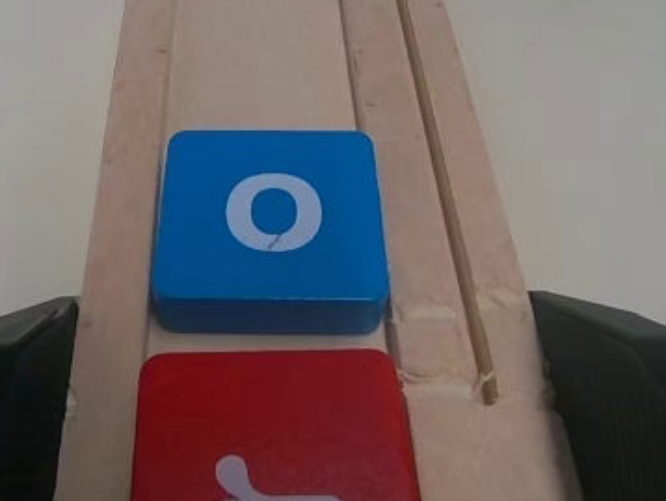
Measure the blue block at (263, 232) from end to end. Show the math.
Actual size ≈ 3.0 cm
Opposite edges: (159, 232), (382, 232)
Size in the image = 382 − 159 = 223 px
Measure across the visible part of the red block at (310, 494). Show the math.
Actual size ≈ 3.0 cm
Opposite edges: (133, 497), (417, 493)
Size in the image = √((417 − 133)² + (497 − 493)²) = 284 px
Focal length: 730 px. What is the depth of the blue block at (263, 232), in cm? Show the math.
Depth = focal length × actual size ÷ size in the image = 730 × 3.0 ÷ 223 = 9.8 cm
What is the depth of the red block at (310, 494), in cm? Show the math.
Depth = focal length × actual size ÷ size in the image = 730 × 3.0 ÷ 284 = 7.7 cm
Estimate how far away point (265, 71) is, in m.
0.127
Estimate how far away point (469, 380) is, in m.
0.091
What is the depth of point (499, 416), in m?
0.088
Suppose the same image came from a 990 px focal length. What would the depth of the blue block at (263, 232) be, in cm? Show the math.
Depth = focal length × actual size ÷ size in the image = 990 × 3.0 ÷ 223 = 13.3 cm
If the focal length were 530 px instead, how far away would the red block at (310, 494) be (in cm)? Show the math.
Depth = focal length × actual size ÷ size in the image = 530 × 3.0 ÷ 284 = 5.6 cm
